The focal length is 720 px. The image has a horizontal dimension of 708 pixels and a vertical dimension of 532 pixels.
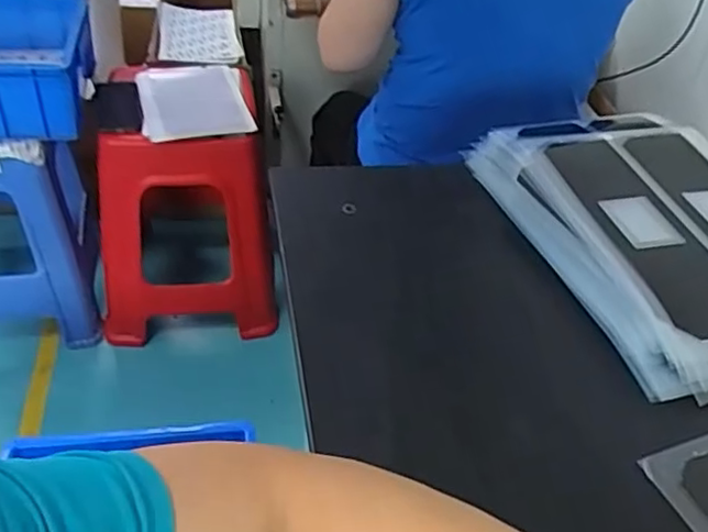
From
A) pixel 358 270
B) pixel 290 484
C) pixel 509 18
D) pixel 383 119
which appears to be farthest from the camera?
pixel 383 119

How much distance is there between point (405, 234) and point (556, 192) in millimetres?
149

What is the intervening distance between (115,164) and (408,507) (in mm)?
1035

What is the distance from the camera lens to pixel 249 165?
1.280 meters

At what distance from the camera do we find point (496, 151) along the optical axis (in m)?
0.737

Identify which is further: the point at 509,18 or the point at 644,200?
the point at 509,18

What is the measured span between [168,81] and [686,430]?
112.4 centimetres

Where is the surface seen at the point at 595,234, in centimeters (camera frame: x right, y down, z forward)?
(21.2, -2.8, 63.8)

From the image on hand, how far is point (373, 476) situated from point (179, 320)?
1.141 meters

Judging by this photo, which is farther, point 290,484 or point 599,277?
point 599,277

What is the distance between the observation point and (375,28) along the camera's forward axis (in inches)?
39.85

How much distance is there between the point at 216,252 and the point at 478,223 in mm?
1106

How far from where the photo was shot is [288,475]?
1.300 feet

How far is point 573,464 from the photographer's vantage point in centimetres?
52.1

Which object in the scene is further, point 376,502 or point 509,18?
point 509,18

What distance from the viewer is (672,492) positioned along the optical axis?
0.495m

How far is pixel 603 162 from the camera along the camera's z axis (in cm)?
70.4

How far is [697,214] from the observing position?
0.661m

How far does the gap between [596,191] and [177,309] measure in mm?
1003

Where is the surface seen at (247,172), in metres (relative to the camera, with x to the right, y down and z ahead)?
(-0.188, -0.167, 1.287)

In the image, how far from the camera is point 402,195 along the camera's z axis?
26.39 inches

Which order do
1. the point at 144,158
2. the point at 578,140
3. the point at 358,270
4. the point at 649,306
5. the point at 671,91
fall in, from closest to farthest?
1. the point at 649,306
2. the point at 358,270
3. the point at 578,140
4. the point at 144,158
5. the point at 671,91

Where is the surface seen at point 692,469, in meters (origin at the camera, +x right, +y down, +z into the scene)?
(0.236, 0.143, 0.507)
